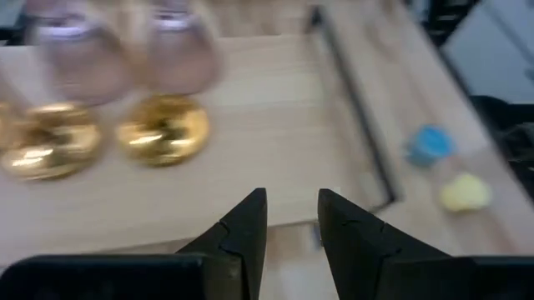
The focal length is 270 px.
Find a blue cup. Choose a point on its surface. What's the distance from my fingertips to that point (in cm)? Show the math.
Where the fingertips would meet: at (294, 200), depth ≈ 11.0 cm
Blue cup: at (430, 146), depth ≈ 36.8 cm
Ahead = object depth - fingertip depth = 36.8 - 11.0 = 25.8 cm
Right of the fingertips ≈ 21.1 cm
Down from the fingertips ≈ -2.8 cm
Distance = sqrt(ahead^2 + right^2 + down^2) = sqrt(25.8^2 + 21.1^2 + (-2.8)^2) = 33.4 cm
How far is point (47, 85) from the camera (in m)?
0.232
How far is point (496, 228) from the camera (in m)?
0.356
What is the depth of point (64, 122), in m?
0.206
